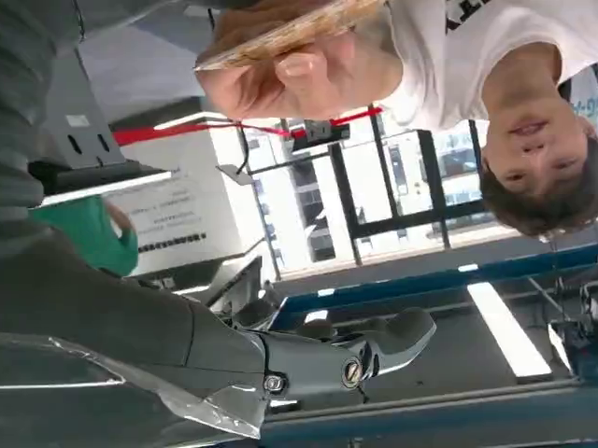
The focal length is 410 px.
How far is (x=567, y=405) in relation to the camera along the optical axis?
5.770 feet

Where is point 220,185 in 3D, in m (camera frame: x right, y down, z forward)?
(-0.950, -0.474, 4.993)

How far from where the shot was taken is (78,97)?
3.537 feet

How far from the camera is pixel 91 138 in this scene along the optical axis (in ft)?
3.51

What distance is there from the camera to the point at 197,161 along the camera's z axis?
16.477ft

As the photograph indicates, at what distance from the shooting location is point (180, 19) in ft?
9.16

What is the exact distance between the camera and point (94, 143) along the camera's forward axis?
107.5cm

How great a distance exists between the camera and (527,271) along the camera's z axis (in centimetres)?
328.4

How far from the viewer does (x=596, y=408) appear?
5.624ft

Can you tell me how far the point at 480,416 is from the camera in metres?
1.92
